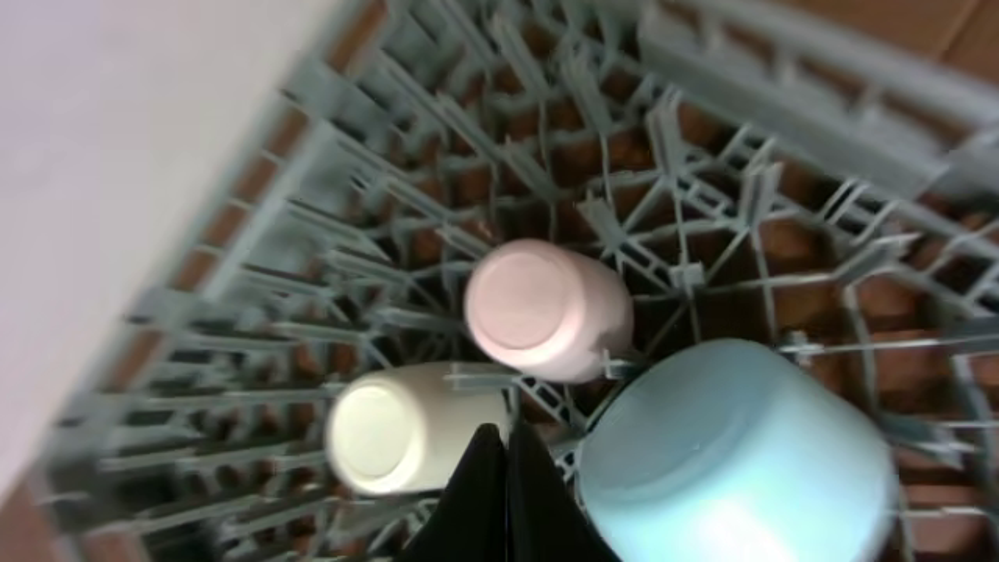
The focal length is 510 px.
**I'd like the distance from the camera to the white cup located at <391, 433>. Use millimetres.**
240 mm.

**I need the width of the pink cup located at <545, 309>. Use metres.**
0.06 m.

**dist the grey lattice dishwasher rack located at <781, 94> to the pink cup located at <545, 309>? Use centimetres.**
16 cm.

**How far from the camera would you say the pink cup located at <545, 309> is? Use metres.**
0.22 m.

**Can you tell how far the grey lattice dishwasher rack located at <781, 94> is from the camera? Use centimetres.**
25 cm.

